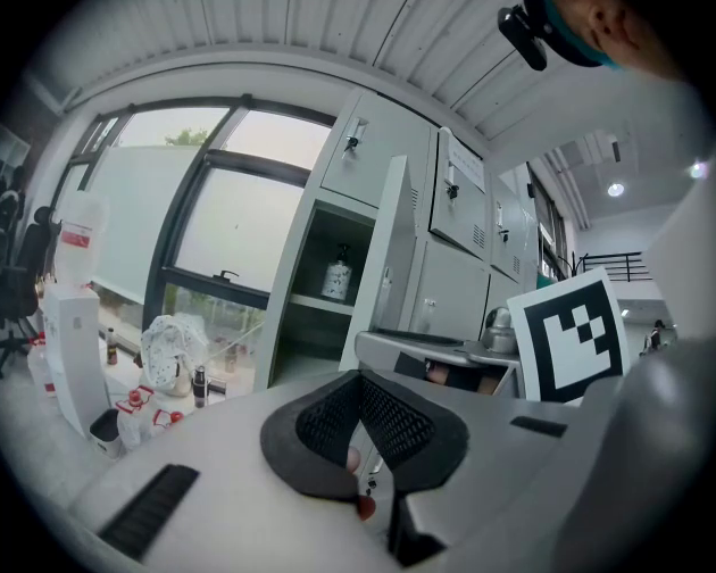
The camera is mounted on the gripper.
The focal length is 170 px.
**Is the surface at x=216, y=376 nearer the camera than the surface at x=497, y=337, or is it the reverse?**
the surface at x=497, y=337

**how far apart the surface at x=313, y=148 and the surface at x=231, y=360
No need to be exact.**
169 cm

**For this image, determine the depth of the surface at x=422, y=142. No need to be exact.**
43 cm

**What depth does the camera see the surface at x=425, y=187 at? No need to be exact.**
43 cm

